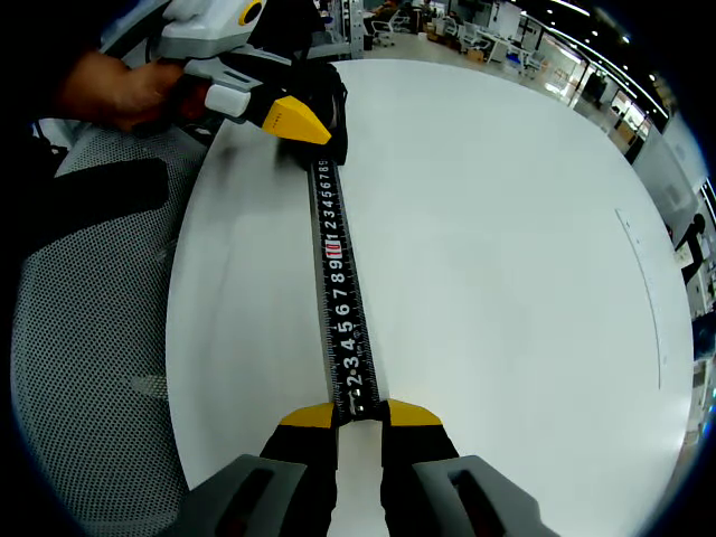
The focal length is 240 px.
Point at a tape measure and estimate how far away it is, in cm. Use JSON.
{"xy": [347, 341], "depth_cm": 11.9}
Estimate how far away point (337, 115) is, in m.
0.161
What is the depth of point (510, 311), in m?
0.139
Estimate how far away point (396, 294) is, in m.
0.144
